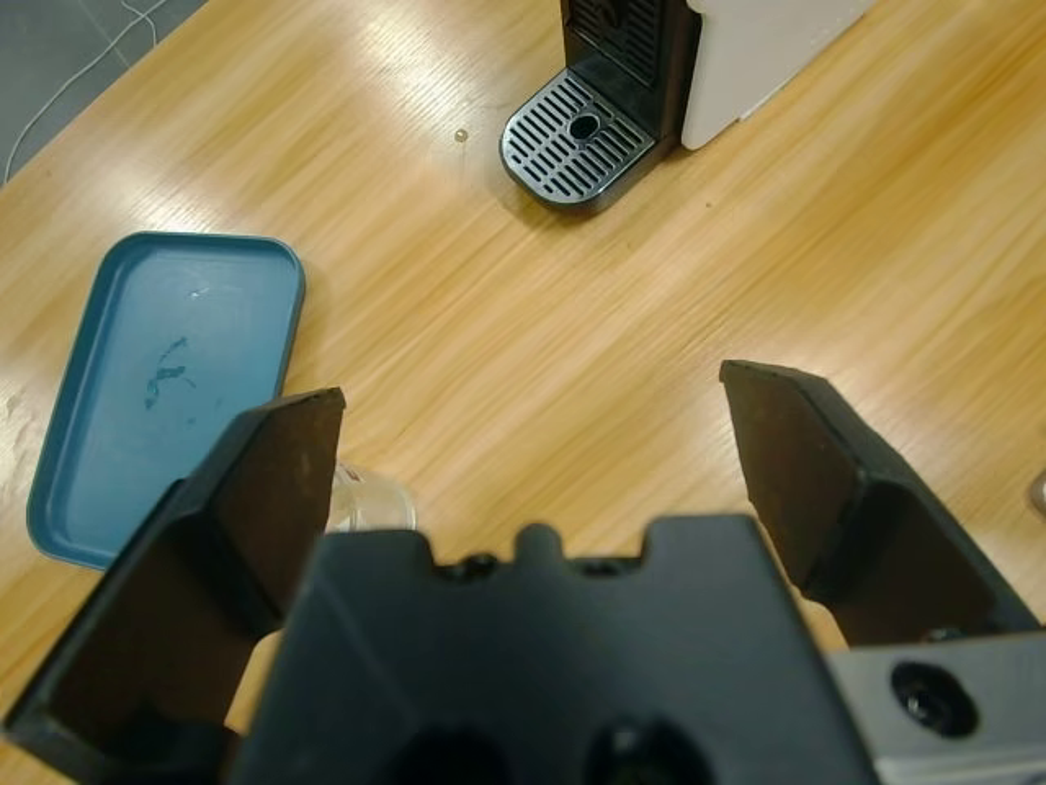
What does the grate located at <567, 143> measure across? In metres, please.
0.076m
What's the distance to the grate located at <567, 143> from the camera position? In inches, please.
12.1in
